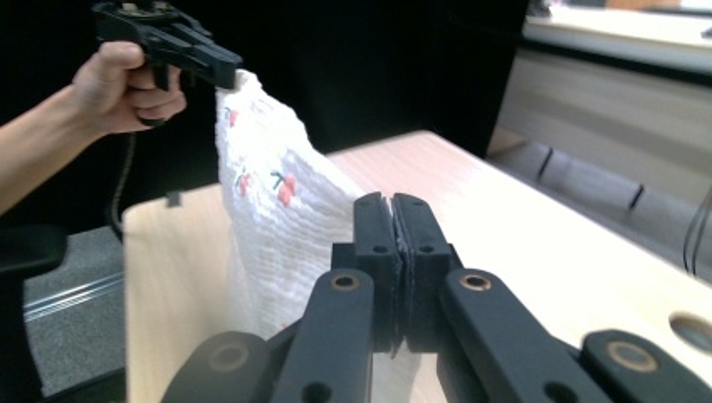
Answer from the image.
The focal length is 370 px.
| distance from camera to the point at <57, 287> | 4 ft. |
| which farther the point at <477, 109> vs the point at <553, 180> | The point at <553, 180>. |
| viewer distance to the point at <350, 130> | 4 ft. |
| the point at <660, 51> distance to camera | 4 ft. |
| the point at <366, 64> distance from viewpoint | 4 ft. |
